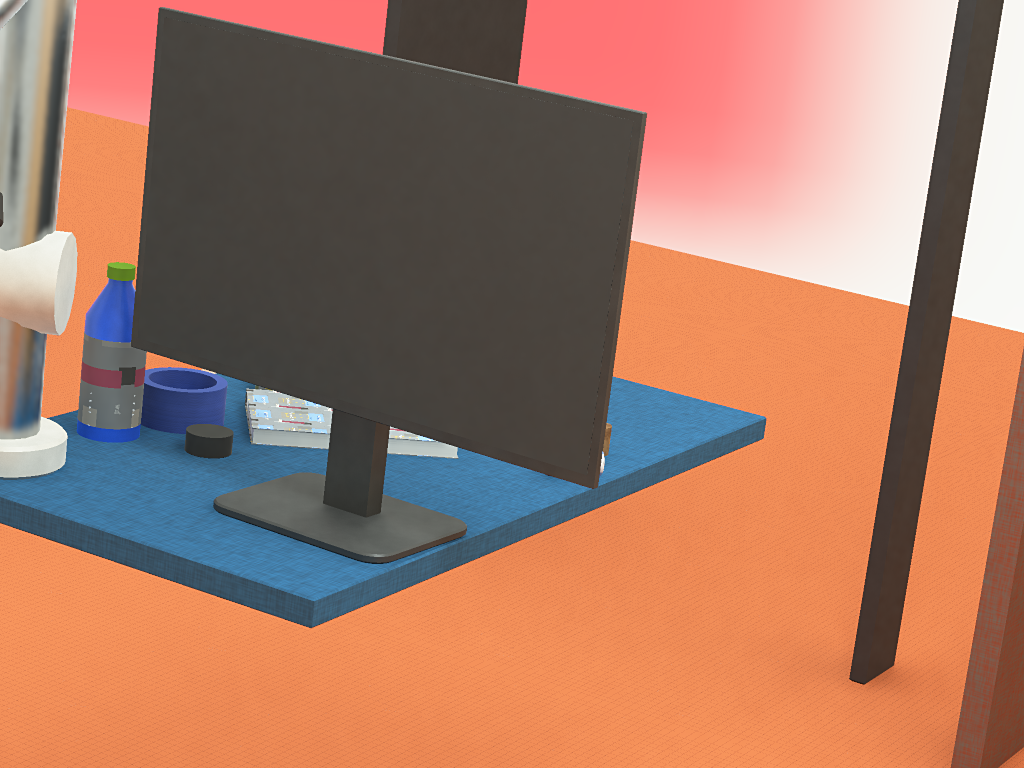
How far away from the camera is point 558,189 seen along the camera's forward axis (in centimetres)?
245.5

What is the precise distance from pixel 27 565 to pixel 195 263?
6.553 feet

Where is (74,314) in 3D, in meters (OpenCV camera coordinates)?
(-1.046, -0.166, 6.295)

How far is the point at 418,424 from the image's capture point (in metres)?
2.589

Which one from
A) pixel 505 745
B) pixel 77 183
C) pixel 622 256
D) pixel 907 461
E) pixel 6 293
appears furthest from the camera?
pixel 77 183

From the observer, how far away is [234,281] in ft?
8.828

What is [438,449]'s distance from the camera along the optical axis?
292.0 cm

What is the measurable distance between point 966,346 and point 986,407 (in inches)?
25.06

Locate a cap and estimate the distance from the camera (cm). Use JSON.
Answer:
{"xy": [209, 441], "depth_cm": 281.4}

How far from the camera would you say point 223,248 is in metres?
2.692

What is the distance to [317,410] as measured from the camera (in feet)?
9.772

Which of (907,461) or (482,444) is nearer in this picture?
(482,444)

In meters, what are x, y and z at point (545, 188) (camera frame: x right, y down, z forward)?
(0.031, -0.183, 2.463)

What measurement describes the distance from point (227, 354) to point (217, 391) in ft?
0.655

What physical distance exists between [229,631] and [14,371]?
1.788m

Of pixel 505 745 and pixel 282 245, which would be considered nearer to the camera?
pixel 282 245

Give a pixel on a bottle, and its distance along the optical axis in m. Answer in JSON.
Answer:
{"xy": [111, 363], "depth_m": 2.809}

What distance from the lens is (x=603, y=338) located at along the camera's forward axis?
245.3cm

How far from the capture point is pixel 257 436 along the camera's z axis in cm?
288.7
